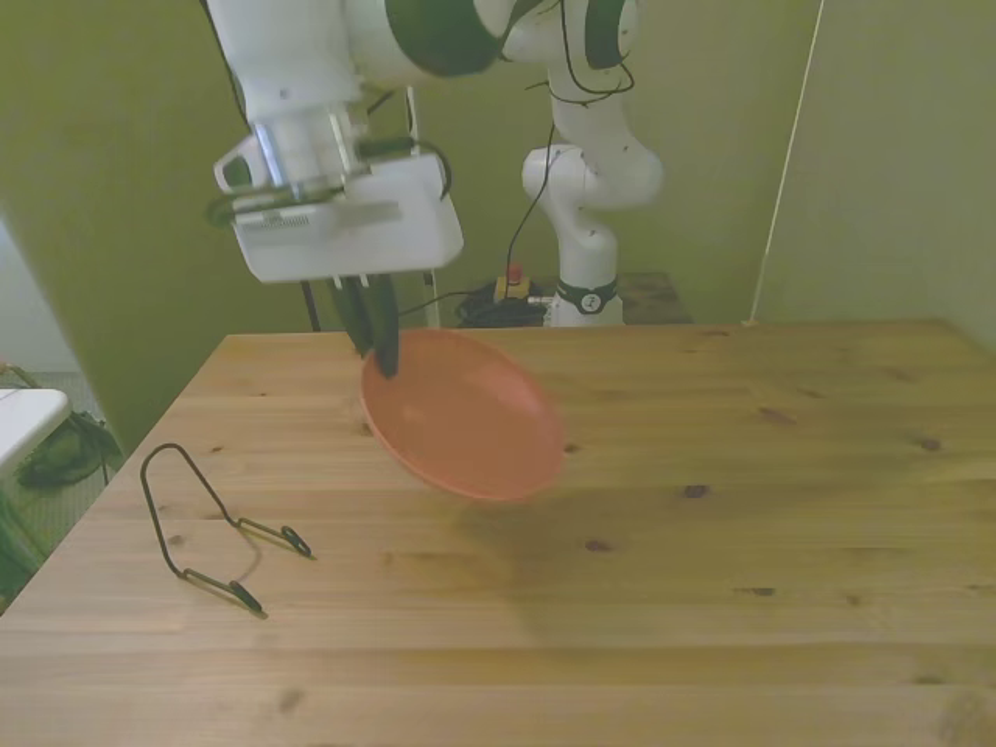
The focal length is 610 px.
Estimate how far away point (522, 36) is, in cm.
77.9
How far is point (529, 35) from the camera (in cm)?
77.2
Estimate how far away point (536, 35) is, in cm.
76.8
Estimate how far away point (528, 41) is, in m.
0.779
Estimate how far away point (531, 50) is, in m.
0.791
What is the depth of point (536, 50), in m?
0.787
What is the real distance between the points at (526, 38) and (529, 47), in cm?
1.3
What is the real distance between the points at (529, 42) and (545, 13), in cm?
5.1
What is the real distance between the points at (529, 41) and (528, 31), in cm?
1.1
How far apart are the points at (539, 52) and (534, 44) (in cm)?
1.2
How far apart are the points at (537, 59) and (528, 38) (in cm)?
3.7
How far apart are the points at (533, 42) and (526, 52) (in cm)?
2.0
